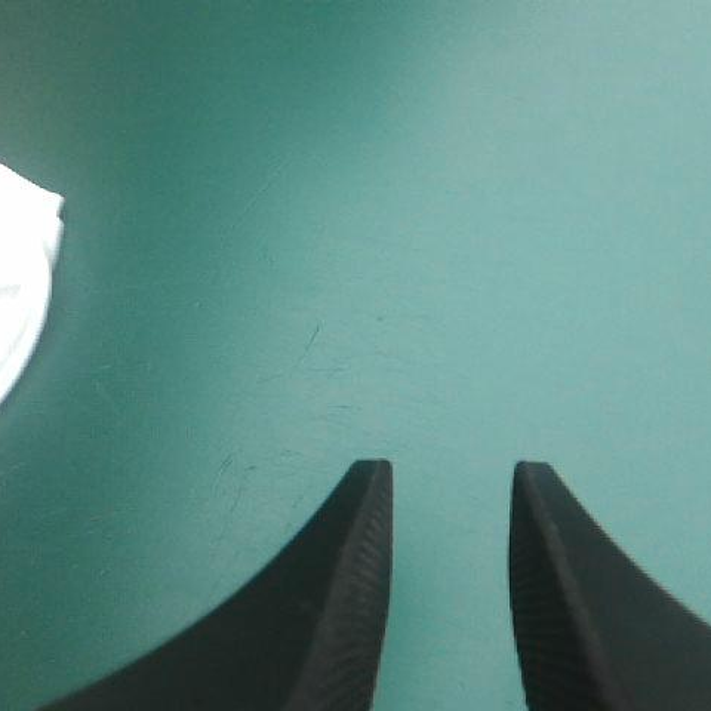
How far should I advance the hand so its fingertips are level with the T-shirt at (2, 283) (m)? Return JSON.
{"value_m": 0.280}
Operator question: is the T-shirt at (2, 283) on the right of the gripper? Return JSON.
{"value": false}
